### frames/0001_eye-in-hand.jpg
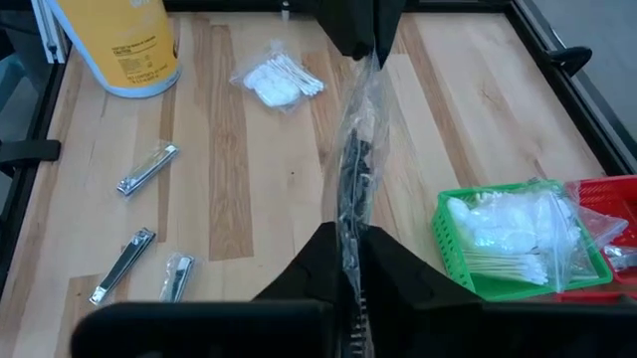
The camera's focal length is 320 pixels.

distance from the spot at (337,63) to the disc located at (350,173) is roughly 43.7 centimeters
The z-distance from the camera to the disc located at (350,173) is 9.6 centimeters.
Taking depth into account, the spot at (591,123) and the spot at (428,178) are 28.0 centimeters apart.
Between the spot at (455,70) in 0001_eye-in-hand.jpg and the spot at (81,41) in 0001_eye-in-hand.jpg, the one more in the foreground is the spot at (81,41) in 0001_eye-in-hand.jpg.
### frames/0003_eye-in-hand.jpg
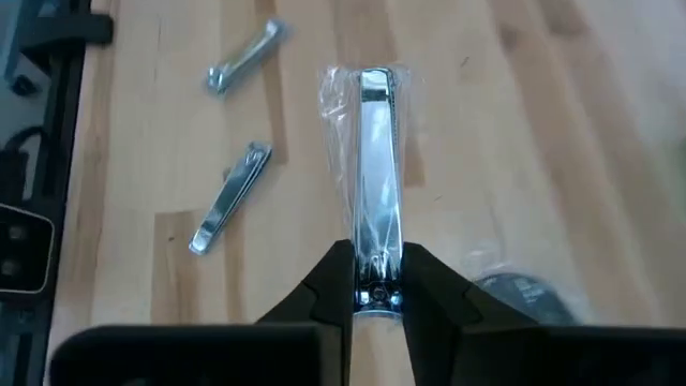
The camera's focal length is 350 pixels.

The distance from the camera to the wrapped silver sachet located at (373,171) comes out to 10.8 centimeters.
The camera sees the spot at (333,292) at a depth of 7.1 centimeters.
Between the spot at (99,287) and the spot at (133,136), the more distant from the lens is the spot at (133,136).
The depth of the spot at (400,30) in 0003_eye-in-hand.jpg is 27.8 centimeters.
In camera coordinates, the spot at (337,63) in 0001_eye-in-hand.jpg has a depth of 49.6 centimeters.
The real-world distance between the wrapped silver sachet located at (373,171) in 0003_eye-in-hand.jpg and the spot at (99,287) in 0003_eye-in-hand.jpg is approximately 19.1 centimeters.
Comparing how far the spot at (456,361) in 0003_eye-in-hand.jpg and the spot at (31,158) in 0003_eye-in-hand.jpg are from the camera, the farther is the spot at (31,158) in 0003_eye-in-hand.jpg.
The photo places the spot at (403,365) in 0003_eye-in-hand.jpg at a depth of 19.9 centimeters.
